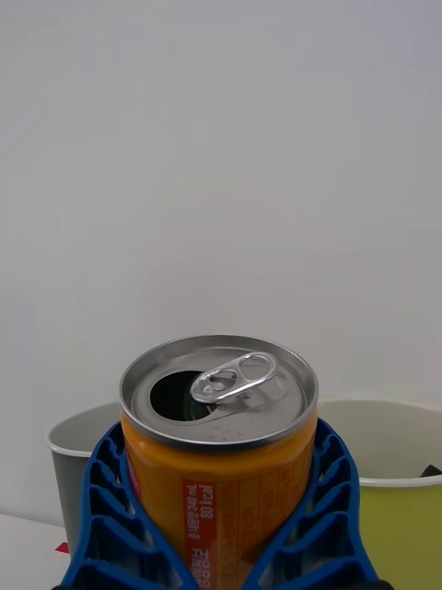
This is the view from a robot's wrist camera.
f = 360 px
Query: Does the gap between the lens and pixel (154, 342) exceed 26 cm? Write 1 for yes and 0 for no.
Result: 1
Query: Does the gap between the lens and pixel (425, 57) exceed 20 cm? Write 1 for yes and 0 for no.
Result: 1
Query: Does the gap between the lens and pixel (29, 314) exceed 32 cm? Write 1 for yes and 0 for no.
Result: 1
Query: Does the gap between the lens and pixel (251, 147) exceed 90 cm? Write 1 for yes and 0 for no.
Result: 0
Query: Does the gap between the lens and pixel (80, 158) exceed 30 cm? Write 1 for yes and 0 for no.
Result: 1
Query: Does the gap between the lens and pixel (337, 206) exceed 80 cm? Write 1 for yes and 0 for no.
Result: 0
